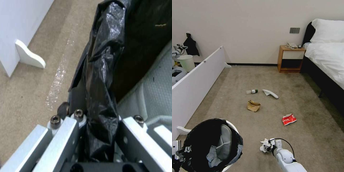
Input: Can you tell me which is farther away, the spot at x=34, y=124 or the spot at x=62, y=39?
Output: the spot at x=62, y=39
Input: Along the viewing direction, how far away is the spot at x=7, y=75?
Output: approx. 0.539 metres
Input: Roughly how far is the spot at x=7, y=75 from the spot at x=9, y=124 in the actual scene?
Output: approx. 0.181 metres
Input: What distance separates the spot at x=15, y=29 from the camera?
Output: approx. 0.523 metres
Input: What is the depth value of the spot at x=47, y=75?
Output: approx. 0.606 metres
Input: Tell me how far into the scene the spot at x=40, y=104 sits, measured from the camera.
Output: approx. 0.533 metres
Input: please estimate depth for the spot at x=9, y=124
Output: approx. 0.478 metres
